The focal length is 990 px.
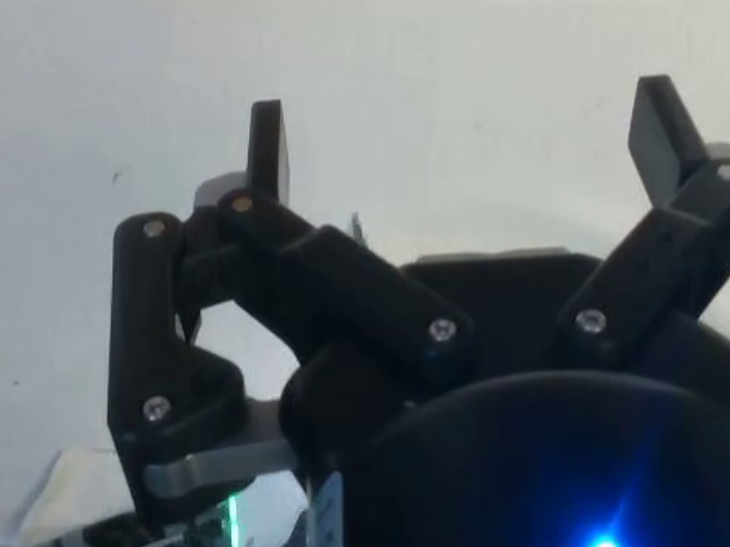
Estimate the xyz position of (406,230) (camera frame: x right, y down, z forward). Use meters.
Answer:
(0.028, -0.029, 0.675)

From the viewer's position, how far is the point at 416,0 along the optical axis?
0.55 meters

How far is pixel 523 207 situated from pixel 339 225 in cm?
12.6

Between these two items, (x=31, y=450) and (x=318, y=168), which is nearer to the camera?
(x=318, y=168)

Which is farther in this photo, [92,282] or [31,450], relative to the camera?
[31,450]

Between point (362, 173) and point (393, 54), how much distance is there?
3.48 inches

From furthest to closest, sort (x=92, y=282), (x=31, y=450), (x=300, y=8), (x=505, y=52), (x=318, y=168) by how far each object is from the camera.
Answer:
1. (x=31, y=450)
2. (x=92, y=282)
3. (x=318, y=168)
4. (x=505, y=52)
5. (x=300, y=8)

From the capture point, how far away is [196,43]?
55.3cm

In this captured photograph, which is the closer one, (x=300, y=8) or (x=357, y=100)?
(x=300, y=8)

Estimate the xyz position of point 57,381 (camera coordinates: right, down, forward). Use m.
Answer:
(-0.229, 0.081, 0.738)

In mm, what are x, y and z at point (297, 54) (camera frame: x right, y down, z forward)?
(-39, -126, 567)

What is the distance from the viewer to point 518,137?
24.83 inches

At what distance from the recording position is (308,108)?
59.4 centimetres

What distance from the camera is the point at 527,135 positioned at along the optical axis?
631 mm

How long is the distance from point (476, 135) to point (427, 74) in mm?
59

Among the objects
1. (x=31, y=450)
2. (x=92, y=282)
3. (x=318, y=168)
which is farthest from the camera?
(x=31, y=450)

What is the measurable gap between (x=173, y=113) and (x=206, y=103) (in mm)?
21

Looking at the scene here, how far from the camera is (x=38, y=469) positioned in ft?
2.65

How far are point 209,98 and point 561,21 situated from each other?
0.687 feet

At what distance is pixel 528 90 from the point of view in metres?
0.61

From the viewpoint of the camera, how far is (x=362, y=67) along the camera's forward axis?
57.9cm

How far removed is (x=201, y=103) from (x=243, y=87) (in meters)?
0.03

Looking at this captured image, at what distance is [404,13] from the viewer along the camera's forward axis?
55.8 centimetres
